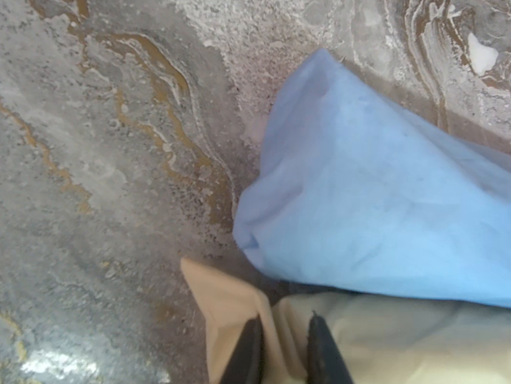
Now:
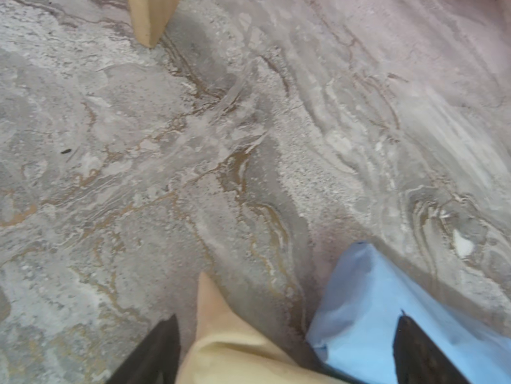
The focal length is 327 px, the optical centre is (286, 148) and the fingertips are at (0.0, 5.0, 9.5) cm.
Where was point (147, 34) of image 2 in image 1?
out of view
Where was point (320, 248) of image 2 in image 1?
[250, 94]
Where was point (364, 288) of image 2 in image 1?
[318, 123]
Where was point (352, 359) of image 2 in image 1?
[300, 253]
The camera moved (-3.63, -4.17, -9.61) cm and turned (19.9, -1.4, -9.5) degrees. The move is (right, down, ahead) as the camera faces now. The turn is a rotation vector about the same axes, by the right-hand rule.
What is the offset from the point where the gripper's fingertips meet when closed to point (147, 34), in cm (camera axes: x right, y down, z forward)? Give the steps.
Same point in image 1: out of view, so can't triangulate
Estimated depth ≈ 22.4 cm
Right of the camera ≈ -9.5 cm
Down from the camera ≈ -7.3 cm
From the fingertips = (right, down, depth) - fingertips = (-9.5, -7.3, 22.4) - (0.0, 5.0, 9.5) = (-9.5, -12.3, 12.9) cm
Between the fingers? no
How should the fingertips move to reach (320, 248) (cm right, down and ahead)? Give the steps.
Same point in image 1: (250, 94)
Lens distortion: small
Corrected for the turn = (250, 94) rotated by (-19.9, 1.4, 9.5) degrees = (258, 204)
Disparity in x = 258 - 320 = -62 px
Pixels from centre = 258 - 286 = -28 px
Depth = (focal length * move right - pixels from centre * move ahead) / disparity = (327 * (-3.63) - (-28) * (-9.61)) / (-62) = (-1187.01 - 269.08) / (-62) = -1456.09 / (-62) = 23.5 cm
Right of the camera ≈ 2.5 cm
Down from the camera ≈ 6.7 cm
From the fingertips = (right, down, depth) - fingertips = (2.5, 6.7, 23.5) - (0.0, 5.0, 9.5) = (2.5, 1.7, 14.0) cm
Between the fingers? no
